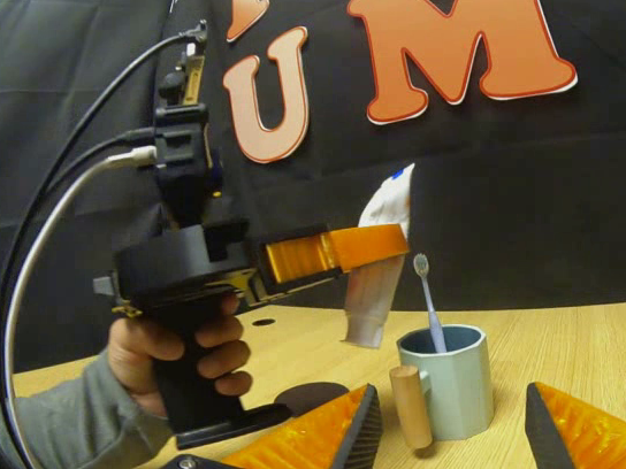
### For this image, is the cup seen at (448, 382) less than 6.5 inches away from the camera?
No

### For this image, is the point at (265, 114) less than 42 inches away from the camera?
Yes

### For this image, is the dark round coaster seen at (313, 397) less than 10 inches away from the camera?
No

